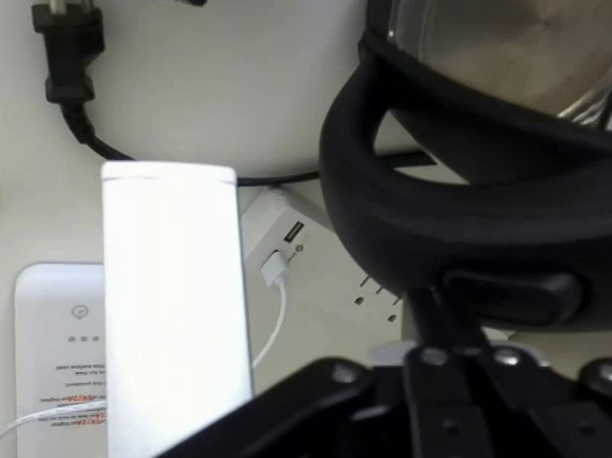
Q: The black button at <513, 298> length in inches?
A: 1.3 inches.
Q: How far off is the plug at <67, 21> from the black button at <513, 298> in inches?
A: 8.2 inches.
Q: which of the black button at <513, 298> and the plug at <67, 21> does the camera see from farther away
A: The plug.
